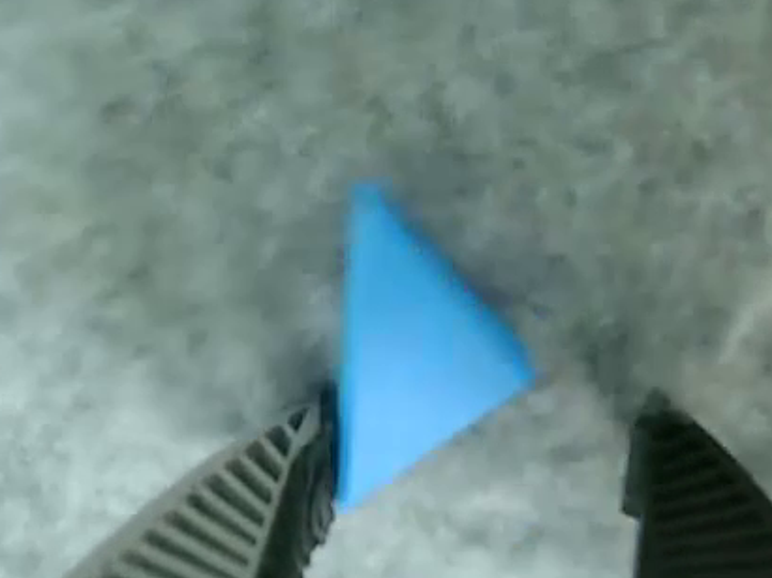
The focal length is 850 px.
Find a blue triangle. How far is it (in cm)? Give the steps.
Location: (432, 359)
Opposite edges: (343, 346), (525, 352)
Size in the image = √((525 − 343)² + (352 − 346)²) = 182 px
Physical size ≈ 2.5 cm
Depth = focal length × physical size / size in the image = 850 × 2.5 / 182 = 11.7 cm
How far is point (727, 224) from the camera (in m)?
0.12
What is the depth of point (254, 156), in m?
0.11
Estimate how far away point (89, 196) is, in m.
0.11
